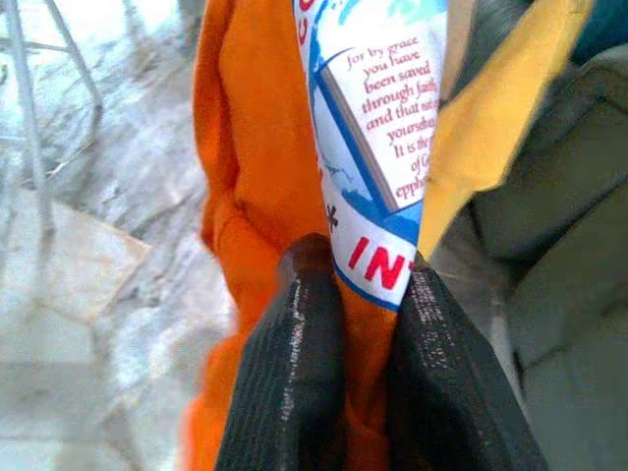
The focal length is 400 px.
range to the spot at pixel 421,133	60mm
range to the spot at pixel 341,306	64mm
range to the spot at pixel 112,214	866mm
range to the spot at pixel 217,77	133mm
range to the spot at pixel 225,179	140mm
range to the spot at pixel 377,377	66mm
